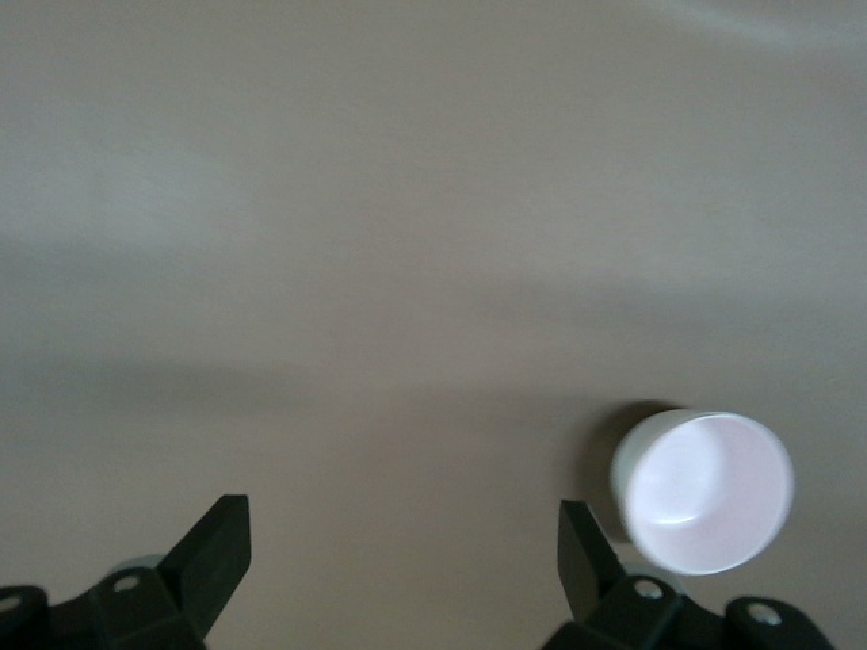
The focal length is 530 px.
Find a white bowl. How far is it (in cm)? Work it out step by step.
Position in the image: (702, 481)
Edge pixels: (614, 491), (793, 491)
Span in pixels = 793 - 614 = 179 px
Physical span ≈ 12.1 cm
Depth = focal length × physical span / span in pixels = 530 × 12.1 / 179 = 35.8 cm
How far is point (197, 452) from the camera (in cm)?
37.4
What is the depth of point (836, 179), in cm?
39.0
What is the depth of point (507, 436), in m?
0.393
